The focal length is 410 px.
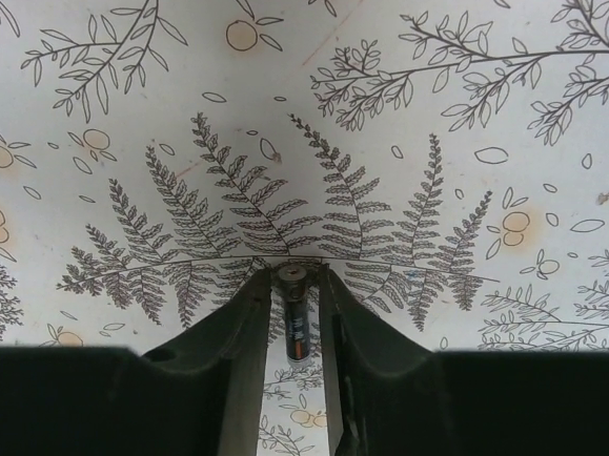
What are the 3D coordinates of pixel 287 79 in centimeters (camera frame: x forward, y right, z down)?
(11.8, -0.5, -4.3)

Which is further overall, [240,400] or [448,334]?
[448,334]

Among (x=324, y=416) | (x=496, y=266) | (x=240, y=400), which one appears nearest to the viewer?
(x=240, y=400)

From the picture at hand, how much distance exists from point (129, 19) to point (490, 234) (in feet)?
0.43

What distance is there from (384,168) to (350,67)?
1.29 inches

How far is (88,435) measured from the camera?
1.18 inches

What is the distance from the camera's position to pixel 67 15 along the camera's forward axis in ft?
0.36

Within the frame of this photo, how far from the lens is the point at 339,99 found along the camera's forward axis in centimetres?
12.1

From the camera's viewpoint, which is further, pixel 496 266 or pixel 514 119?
pixel 496 266

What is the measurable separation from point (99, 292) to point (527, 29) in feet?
0.54

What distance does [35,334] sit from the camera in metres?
0.17

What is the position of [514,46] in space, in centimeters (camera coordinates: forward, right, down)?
(11.4, 5.8, -5.0)

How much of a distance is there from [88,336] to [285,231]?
96mm

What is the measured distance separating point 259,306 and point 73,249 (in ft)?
0.27

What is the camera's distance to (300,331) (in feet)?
0.52

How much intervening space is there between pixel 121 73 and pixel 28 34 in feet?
0.09

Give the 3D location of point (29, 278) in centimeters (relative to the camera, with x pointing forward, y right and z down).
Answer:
(15.3, -10.4, 1.9)

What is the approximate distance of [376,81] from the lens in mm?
119

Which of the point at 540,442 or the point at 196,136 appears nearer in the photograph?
the point at 540,442

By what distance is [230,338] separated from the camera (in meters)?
0.08

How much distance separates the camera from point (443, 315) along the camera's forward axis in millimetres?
160

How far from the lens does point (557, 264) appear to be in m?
0.15

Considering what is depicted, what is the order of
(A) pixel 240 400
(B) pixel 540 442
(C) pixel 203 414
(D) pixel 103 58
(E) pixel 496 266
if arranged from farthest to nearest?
(E) pixel 496 266 > (D) pixel 103 58 > (A) pixel 240 400 > (C) pixel 203 414 > (B) pixel 540 442
